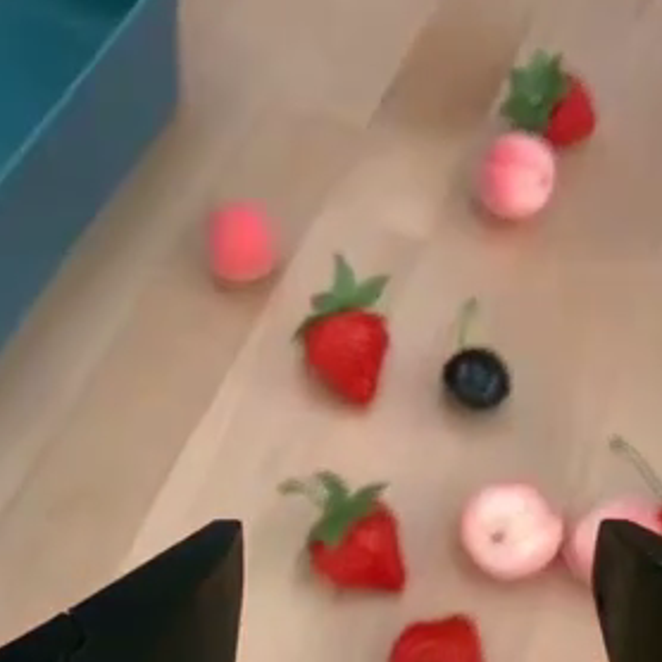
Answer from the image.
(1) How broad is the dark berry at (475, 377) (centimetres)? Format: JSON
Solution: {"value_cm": 2.3}
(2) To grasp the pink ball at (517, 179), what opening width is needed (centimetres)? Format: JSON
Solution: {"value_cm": 3.1}
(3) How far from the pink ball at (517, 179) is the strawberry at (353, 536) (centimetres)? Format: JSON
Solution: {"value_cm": 16.8}
